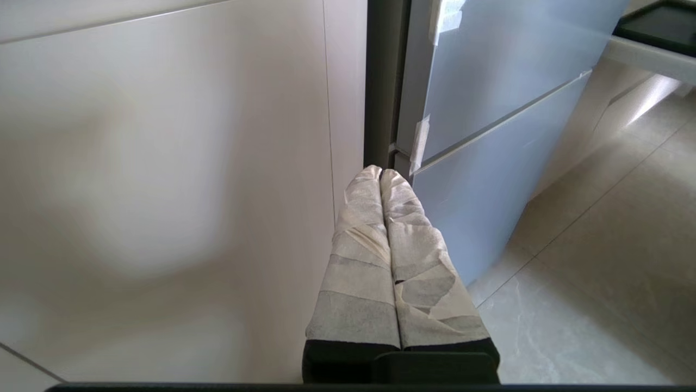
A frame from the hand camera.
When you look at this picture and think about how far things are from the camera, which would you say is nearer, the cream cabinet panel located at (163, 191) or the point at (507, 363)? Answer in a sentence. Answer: Comparing how far the cream cabinet panel located at (163, 191) and the point at (507, 363) are from the camera, the nearer is the cream cabinet panel located at (163, 191).
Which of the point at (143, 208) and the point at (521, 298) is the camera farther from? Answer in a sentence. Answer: Depth comparison of the point at (143, 208) and the point at (521, 298): the farther is the point at (521, 298).
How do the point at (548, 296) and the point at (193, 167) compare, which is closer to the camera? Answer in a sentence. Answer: The nearer to the camera, of the point at (548, 296) and the point at (193, 167), is the point at (193, 167).
